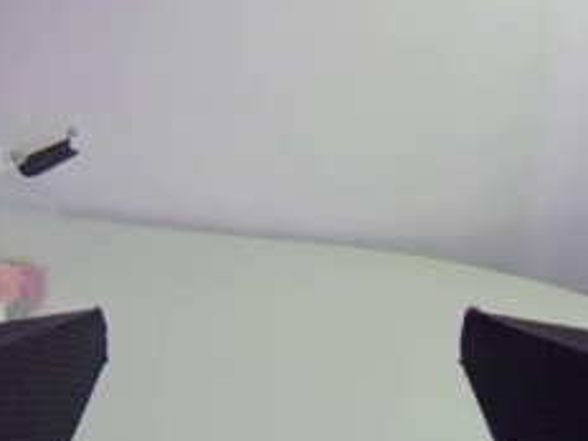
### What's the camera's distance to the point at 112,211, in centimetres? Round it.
81 cm

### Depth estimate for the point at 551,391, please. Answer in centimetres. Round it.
7 cm

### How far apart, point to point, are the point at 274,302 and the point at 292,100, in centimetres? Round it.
30 cm

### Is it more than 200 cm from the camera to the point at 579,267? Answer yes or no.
no

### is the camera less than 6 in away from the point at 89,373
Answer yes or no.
yes

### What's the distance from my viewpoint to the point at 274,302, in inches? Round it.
24 in

